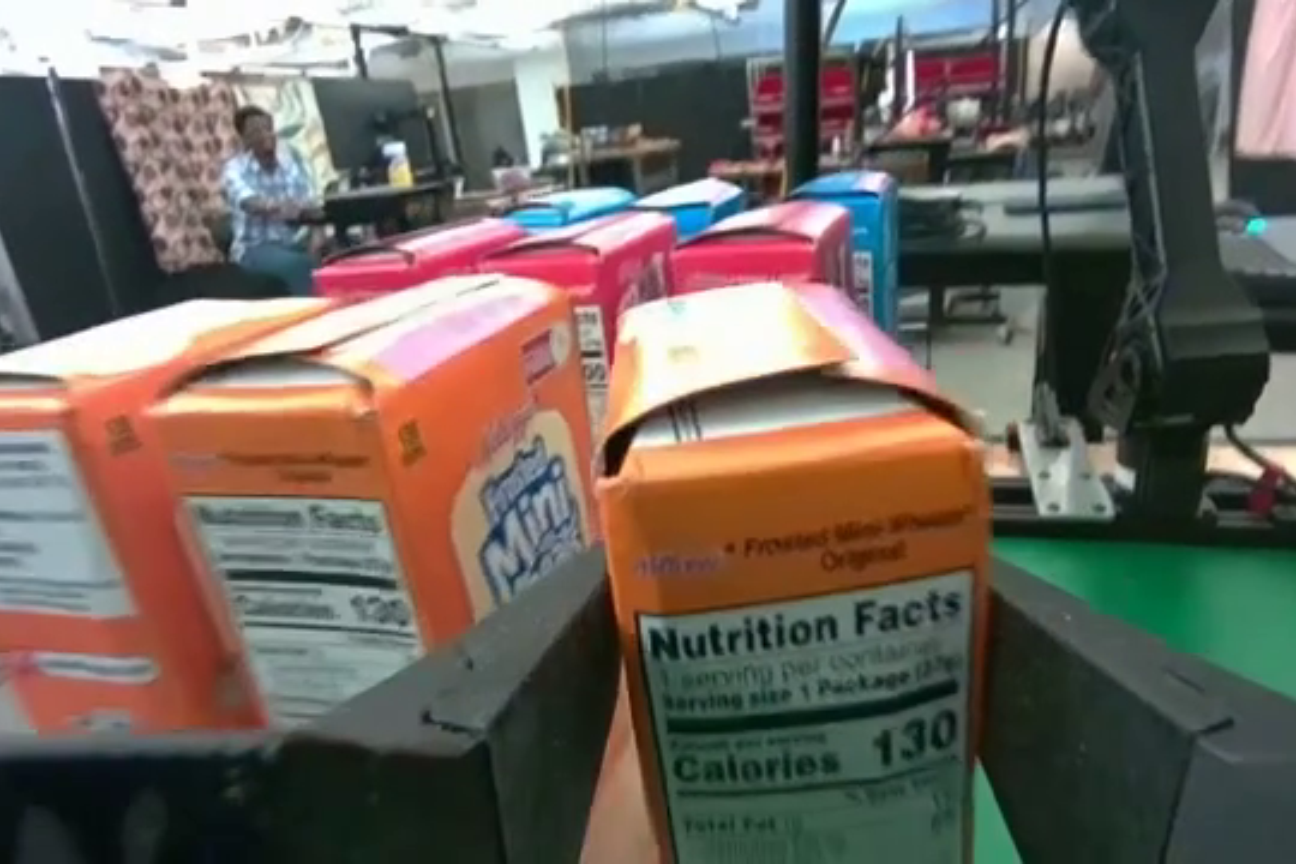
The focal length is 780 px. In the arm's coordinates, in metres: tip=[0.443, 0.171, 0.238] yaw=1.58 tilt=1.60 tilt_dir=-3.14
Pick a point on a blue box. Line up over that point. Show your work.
Blue box: at (862, 190)
Where the gripper would land: (784, 574)
Error right in the picture ~ 0.052 m
Error up in the picture ~ 0.217 m
Picture right, in the arm's axes = (cos(yaw), sin(yaw)) = (cos(1.58), sin(1.58)) = (-0.009, 1.000)
Picture up, in the arm's axes = (-sin(yaw), cos(yaw)) = (-1.000, -0.009)
Move = error right * picture right + error up * picture up = 0.052 * (-0.009, 1.000) + 0.217 * (-1.000, -0.009) = (-0.217, 0.050) m
Goal = tip + move = (0.443, 0.171) + (-0.217, 0.050) = (0.226, 0.221) m
Distance to move = sqrt((-0.217)**2 + 0.050**2) = 0.223 m
Lined up before the move (within 0.02 m)? 0.223 >= 0.02, so no
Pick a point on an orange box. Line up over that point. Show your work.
Orange box: at (793, 488)
Where the gripper would land: (784, 574)
Error right in the picture ~ 0.000 m
Error up in the picture ~ -0.027 m (measured parallel to the ground, though from here the point appears above the landing spot)
Picture right, in the arm's axes = (cos(yaw), sin(yaw)) = (cos(1.58), sin(1.58)) = (-0.009, 1.000)
Picture up, in the arm's axes = (-sin(yaw), cos(yaw)) = (-1.000, -0.009)
Move = error right * picture right + error up * picture up = 0.000 * (-0.009, 1.000) + (-0.027) * (-1.000, -0.009) = (0.027, 0.000) m
Goal = tip + move = (0.443, 0.171) + (0.027, 0.000) = (0.470, 0.171) m
Distance to move = sqrt(0.027**2 + 0.000**2) = 0.027 m
Lined up before the move (within 0.02 m)? 0.027 >= 0.02, so no
